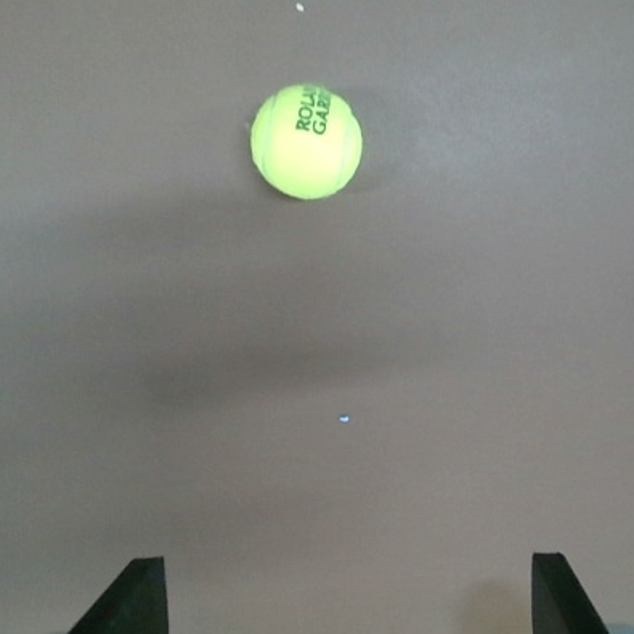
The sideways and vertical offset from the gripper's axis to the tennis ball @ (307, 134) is 3.5 cm left and 15.4 cm up.
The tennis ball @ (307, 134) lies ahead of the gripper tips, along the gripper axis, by 21.4 cm.
